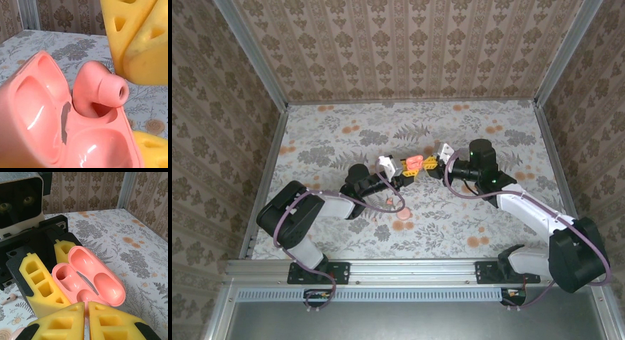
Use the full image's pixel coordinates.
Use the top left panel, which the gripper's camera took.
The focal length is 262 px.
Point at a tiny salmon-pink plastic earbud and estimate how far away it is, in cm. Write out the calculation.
Pixel: (94, 87)
Edges: (76, 78), (117, 107)
Span in the image = √((117 − 76)² + (107 − 78)²) = 50 px
Real span ≈ 1.9 cm
Distance from the camera = focal length × real span / span in the image = 262 × 1.9 / 50 = 10.0 cm
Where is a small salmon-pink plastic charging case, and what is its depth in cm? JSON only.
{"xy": [86, 154], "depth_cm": 7.2}
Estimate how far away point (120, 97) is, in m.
0.093
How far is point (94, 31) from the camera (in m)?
0.775
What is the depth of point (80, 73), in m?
0.100
